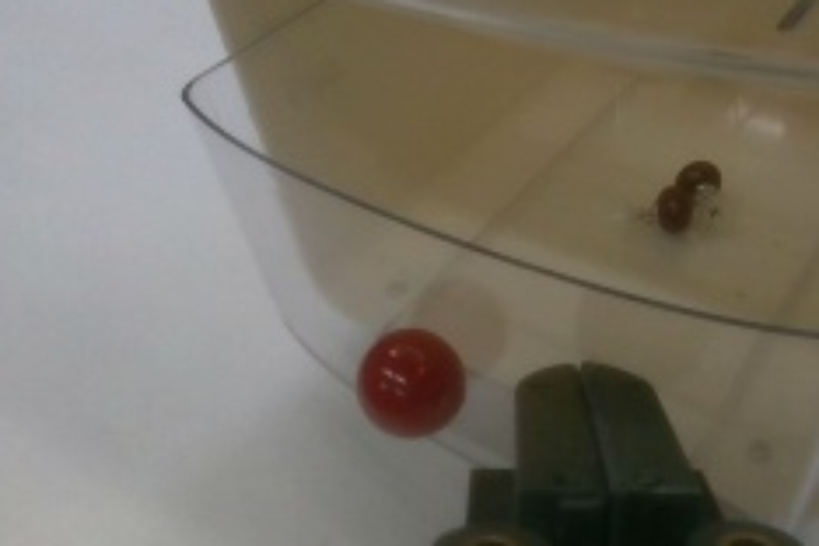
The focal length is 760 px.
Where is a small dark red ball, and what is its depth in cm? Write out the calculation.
Location: (411, 376)
Edges: (358, 383), (463, 383)
Size in pixels = 463 - 358 = 105 px
Physical size: about 1.3 cm
Distance from the camera = focal length * physical size / size in pixels = 760 * 1.3 / 105 = 9.4 cm
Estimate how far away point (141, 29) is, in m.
0.336
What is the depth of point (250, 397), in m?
0.195
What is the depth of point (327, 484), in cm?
17.7
